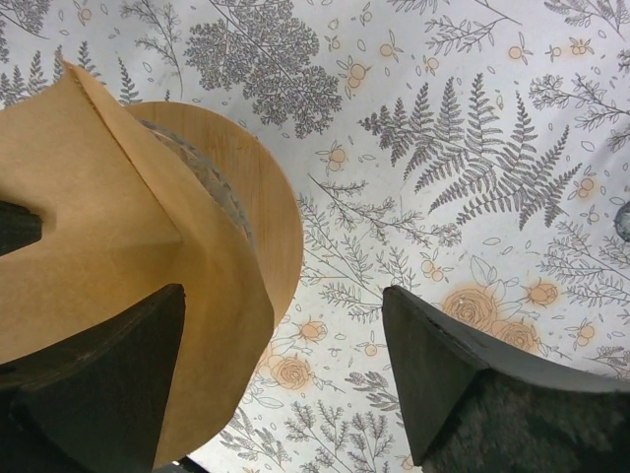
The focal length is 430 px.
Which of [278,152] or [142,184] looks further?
[278,152]

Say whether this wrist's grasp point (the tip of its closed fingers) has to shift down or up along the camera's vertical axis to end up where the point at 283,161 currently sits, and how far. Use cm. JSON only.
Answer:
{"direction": "up", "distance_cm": 7.5}

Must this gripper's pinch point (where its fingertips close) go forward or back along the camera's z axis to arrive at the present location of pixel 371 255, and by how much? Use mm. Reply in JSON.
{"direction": "forward", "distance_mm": 174}

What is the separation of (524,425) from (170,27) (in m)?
0.327

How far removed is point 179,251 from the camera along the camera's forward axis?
147mm

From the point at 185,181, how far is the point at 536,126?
0.927 ft

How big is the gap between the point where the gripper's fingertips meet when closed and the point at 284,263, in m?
0.031

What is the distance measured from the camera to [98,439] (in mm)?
79

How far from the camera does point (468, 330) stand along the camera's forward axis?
102 millimetres

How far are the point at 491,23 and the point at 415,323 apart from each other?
270 millimetres

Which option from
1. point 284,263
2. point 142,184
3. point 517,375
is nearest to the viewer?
point 517,375

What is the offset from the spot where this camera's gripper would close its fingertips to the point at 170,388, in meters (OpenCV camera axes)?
(-0.033, 0.027, -0.022)

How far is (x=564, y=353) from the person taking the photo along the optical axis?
1.088ft

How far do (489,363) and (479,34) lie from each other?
28.6cm

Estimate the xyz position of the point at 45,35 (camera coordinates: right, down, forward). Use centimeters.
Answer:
(-20.0, -14.9, 30.2)

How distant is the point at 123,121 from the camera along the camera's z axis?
101 mm

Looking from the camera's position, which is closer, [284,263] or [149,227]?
[149,227]

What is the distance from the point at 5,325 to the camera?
128mm

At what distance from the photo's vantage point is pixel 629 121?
31.0 cm

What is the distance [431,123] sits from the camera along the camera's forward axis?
310mm

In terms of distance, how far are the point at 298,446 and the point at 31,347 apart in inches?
10.35

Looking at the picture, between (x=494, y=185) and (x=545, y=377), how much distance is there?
267 millimetres

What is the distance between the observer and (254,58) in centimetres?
30.4

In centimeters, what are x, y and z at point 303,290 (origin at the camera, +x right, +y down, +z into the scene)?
(-0.9, 4.1, 32.6)

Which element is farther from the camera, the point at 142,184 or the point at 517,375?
the point at 142,184

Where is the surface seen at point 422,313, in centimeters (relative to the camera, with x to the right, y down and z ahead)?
(2.8, 2.0, 11.3)

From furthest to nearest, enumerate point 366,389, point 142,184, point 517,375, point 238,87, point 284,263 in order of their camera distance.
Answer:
1. point 366,389
2. point 238,87
3. point 284,263
4. point 142,184
5. point 517,375
